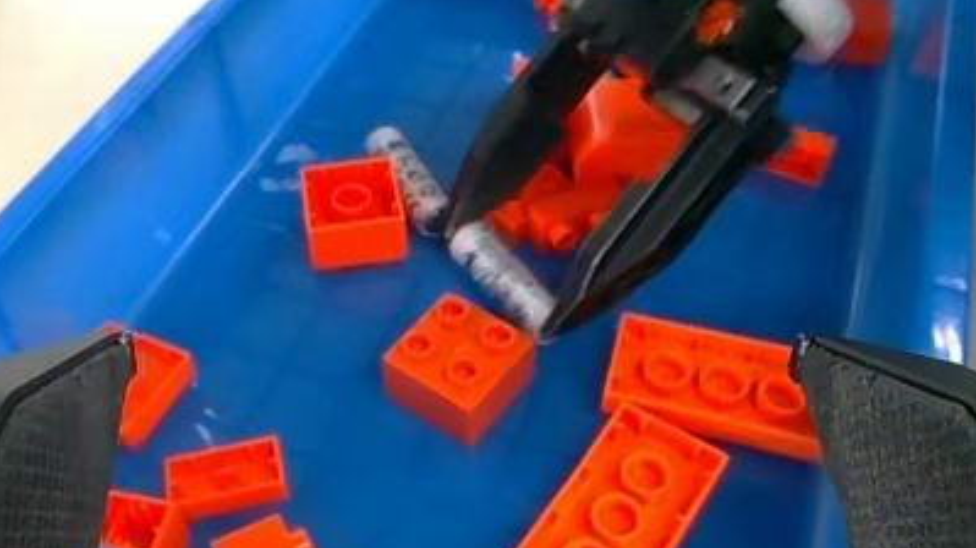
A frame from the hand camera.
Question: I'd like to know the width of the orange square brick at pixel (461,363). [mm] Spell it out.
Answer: Thirty-three millimetres.

